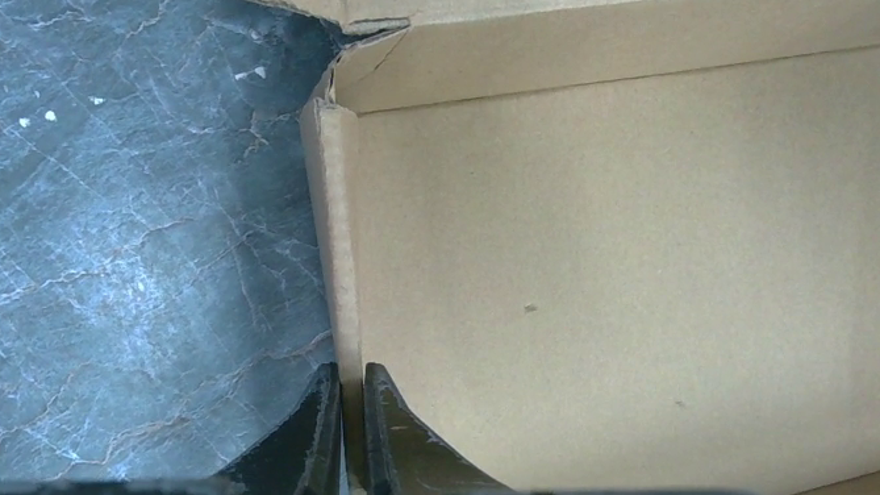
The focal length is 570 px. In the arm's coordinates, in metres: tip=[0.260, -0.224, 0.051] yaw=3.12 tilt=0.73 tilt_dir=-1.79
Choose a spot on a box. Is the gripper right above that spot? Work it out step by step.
Box: at (608, 159)
Where the gripper would land: (332, 342)
Error right in the image ≈ 0.094 m
Error up in the image ≈ 0.059 m
Image right, in the arm's axes = (cos(yaw), sin(yaw)) = (cos(3.12), sin(3.12)) = (-1.000, 0.022)
Image up, in the arm's axes = (-sin(yaw), cos(yaw)) = (-0.022, -1.000)
Move = error right × image right + error up × image up = 0.094 × (-1.000, 0.022) + 0.059 × (-0.022, -1.000) = (-0.095, -0.057) m
New position = tip + move = (0.260, -0.224) + (-0.095, -0.057) = (0.165, -0.281) m
Distance to move = √((-0.095)² + (-0.057)²) = 0.111 m
Lined up (within 0.02 m)? 0.111 ≥ 0.02, so no
